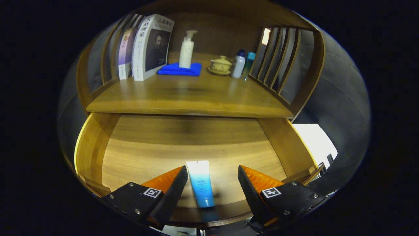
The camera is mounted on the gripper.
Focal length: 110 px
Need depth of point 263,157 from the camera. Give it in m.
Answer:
Close to 0.258 meters.
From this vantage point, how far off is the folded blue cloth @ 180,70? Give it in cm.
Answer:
28.7 centimeters.
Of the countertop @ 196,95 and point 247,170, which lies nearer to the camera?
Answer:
Going with point 247,170.
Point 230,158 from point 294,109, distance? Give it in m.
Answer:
roughly 0.233 meters
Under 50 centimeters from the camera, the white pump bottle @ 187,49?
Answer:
Yes
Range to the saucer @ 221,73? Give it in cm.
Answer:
Roughly 33.9 centimeters.
